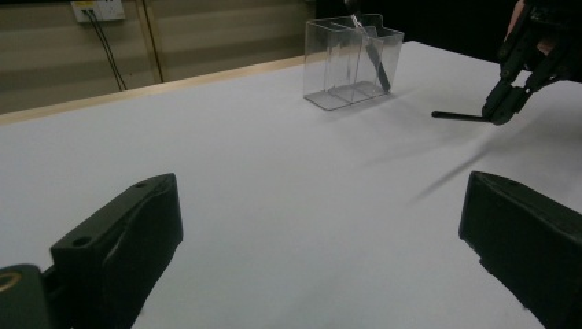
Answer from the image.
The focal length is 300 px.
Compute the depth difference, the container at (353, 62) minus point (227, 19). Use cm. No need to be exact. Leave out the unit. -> -112
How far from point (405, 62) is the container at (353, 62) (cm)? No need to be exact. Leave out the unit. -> 25
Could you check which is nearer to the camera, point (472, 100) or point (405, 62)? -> point (472, 100)
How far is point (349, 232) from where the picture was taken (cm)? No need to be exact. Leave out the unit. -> 23
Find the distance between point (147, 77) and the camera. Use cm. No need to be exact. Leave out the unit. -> 139
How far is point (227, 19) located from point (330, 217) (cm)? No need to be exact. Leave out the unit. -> 151
